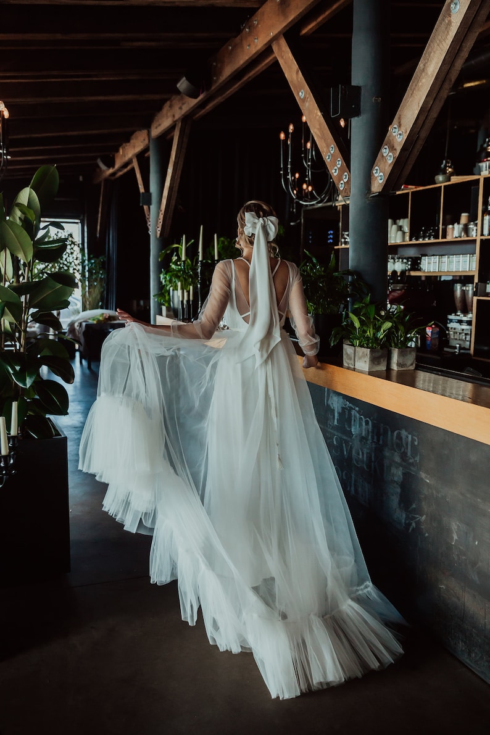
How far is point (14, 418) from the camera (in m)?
2.332
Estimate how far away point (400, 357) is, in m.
2.941
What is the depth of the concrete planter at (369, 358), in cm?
289.1
